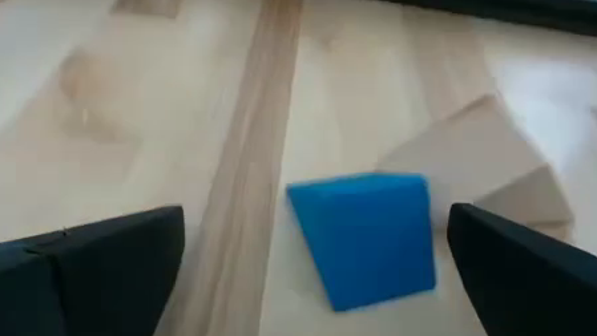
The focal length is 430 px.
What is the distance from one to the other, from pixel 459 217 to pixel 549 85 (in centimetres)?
12.0

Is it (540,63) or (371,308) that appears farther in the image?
(540,63)

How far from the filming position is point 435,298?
0.11 meters

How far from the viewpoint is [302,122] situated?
0.476 feet

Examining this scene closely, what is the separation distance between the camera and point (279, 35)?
0.605 feet

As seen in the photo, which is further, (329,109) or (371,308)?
(329,109)

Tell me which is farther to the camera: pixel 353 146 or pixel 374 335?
pixel 353 146

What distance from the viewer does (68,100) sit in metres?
0.14

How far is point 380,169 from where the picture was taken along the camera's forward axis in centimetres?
13.5

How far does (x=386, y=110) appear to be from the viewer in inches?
6.18

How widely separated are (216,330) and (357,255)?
0.120ft

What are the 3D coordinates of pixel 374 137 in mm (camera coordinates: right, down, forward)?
(25, -10, 145)

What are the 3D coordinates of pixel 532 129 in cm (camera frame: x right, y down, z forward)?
(8.6, -1.4, 16.2)

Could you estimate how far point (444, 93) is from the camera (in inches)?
6.75

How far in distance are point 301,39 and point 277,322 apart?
0.13 metres

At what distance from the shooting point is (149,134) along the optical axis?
0.426 feet

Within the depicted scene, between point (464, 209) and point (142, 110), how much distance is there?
99 millimetres

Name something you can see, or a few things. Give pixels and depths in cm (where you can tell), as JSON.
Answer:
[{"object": "blue block", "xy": [363, 237], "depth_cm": 10.6}, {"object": "pale wood block", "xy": [484, 157]}]
